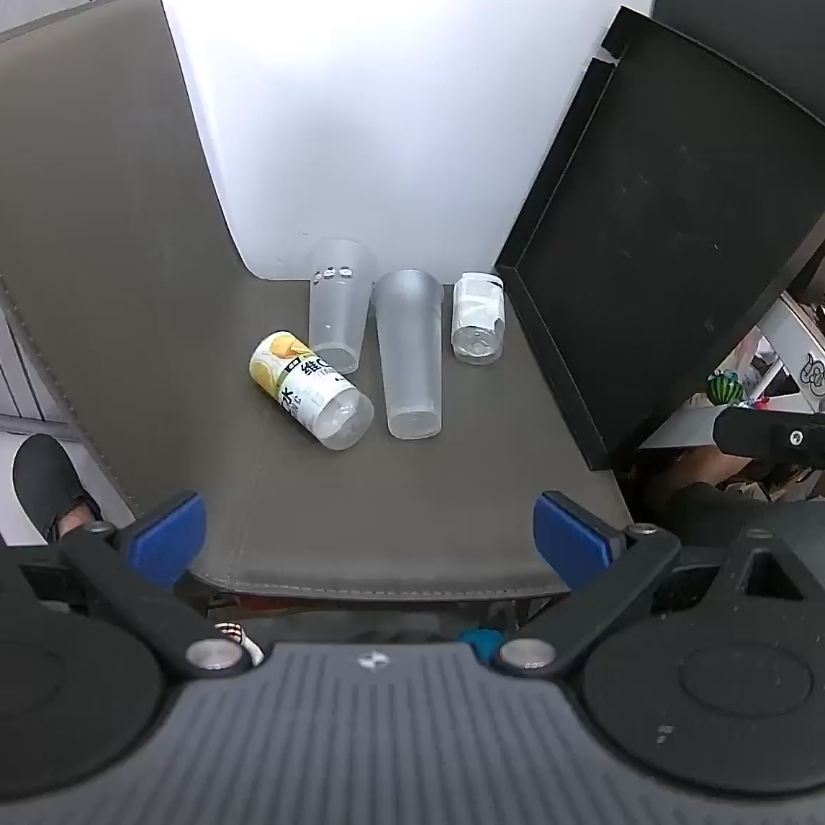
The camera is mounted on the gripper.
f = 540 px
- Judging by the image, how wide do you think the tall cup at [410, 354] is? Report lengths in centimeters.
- 6.3 cm
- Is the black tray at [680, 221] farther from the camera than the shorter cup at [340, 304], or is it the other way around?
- The shorter cup
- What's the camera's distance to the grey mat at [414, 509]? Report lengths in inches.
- 18.7 in
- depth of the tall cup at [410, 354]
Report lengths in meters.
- 0.541 m
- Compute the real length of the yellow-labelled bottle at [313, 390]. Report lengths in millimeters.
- 134 mm
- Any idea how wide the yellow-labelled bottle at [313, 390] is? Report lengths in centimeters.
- 5.9 cm
